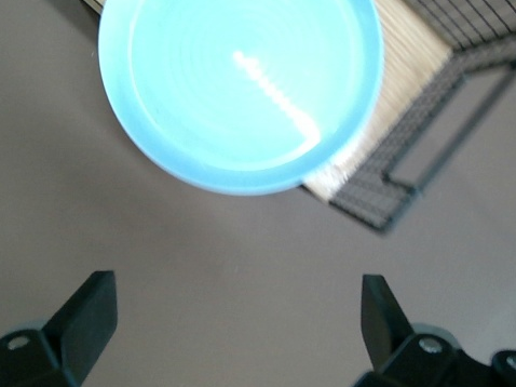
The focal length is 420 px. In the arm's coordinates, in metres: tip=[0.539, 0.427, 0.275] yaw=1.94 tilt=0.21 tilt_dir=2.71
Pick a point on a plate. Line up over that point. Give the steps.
Plate: at (242, 36)
Going straight down, the gripper lands at: (218, 196)
Offset right in the picture ~ 0.012 m
Offset up in the picture ~ 0.129 m
Picture right, in the arm's axes = (cos(yaw), sin(yaw)) = (cos(1.94), sin(1.94)) = (-0.361, 0.933)
Picture up, in the arm's axes = (-sin(yaw), cos(yaw)) = (-0.933, -0.361)
Move = offset right * picture right + offset up * picture up = 0.012 * (-0.361, 0.933) + 0.129 * (-0.933, -0.361) = (-0.125, -0.035) m
Goal = tip + move = (0.539, 0.427) + (-0.125, -0.035) = (0.414, 0.392) m
Length of the move = sqrt((-0.125)**2 + (-0.035)**2) = 0.130 m
Already lined up (within 0.02 m)? 0.130 >= 0.02, so no
